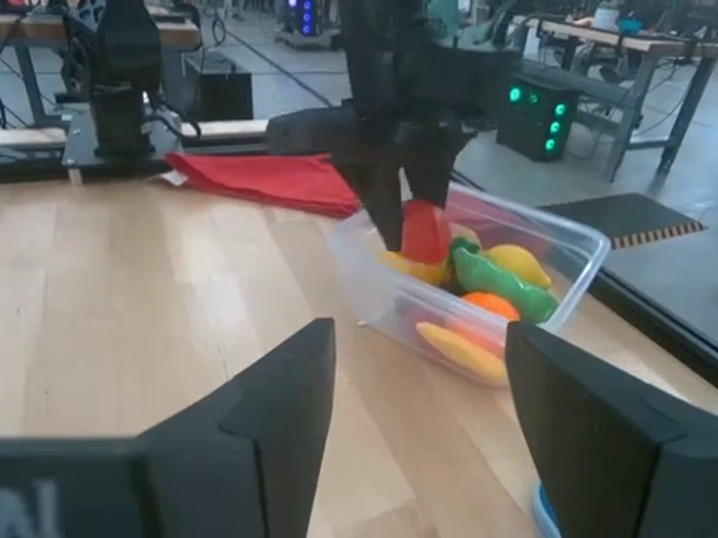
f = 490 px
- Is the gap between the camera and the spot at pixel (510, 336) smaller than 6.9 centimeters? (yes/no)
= no
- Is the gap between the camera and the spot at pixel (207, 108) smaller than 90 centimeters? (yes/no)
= no
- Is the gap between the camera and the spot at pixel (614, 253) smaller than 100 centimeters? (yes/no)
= no
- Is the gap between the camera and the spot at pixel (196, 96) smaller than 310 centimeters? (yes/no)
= yes
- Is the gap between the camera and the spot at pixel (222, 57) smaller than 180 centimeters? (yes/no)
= no
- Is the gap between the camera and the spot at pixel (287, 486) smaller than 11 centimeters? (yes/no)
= yes
